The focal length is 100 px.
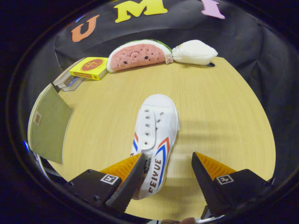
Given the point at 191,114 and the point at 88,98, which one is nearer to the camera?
the point at 191,114

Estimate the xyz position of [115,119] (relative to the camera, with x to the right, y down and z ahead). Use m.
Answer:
(-0.072, 0.016, 0.202)

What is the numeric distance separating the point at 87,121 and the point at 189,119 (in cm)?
23.6

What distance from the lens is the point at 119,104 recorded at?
0.22 m

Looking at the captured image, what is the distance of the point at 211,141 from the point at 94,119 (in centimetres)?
25.1

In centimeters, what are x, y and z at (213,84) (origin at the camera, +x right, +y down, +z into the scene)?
(16.4, -8.5, 21.6)

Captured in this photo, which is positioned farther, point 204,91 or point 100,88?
point 100,88

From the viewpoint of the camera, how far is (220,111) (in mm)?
166

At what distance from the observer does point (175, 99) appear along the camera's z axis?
204 millimetres

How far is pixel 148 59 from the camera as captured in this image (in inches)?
11.35

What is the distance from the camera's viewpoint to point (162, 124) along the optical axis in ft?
0.49

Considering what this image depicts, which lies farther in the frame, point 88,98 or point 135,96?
point 88,98

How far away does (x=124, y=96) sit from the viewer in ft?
0.78

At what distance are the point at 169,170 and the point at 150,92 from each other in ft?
0.62

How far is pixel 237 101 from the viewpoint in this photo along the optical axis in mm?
171

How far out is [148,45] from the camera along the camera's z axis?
0.25m

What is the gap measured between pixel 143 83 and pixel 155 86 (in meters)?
0.04
